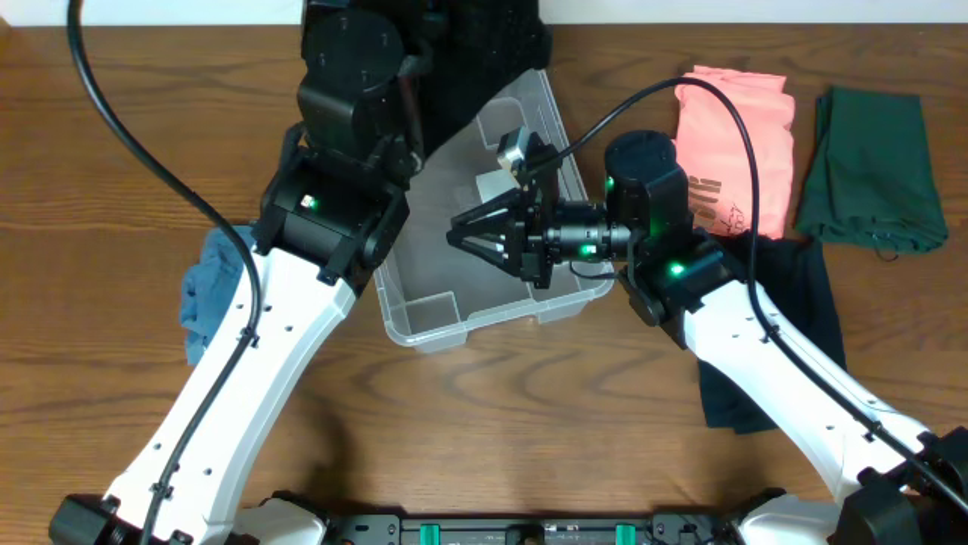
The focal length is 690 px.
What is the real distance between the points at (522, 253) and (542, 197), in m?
0.06
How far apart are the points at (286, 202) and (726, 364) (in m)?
0.35
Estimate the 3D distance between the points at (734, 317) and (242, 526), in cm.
40.9
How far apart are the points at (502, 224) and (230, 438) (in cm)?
31.3
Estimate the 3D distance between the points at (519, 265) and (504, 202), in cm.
6.3
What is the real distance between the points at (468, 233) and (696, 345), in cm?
23.3
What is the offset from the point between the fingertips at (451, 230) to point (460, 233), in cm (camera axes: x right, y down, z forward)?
1.0, 0.4, -1.7
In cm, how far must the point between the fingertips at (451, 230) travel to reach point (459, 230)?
2.1
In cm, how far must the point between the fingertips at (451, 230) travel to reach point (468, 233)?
2.7
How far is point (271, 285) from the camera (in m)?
0.43
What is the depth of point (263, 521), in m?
0.58
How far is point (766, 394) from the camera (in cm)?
50.3
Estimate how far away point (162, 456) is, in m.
0.40
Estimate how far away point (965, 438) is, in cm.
42.2
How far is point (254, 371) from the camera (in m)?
0.41
